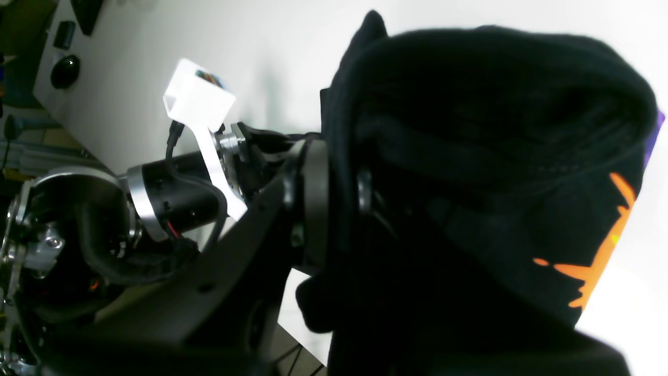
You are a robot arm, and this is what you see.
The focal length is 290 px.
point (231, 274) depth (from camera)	60 millimeters
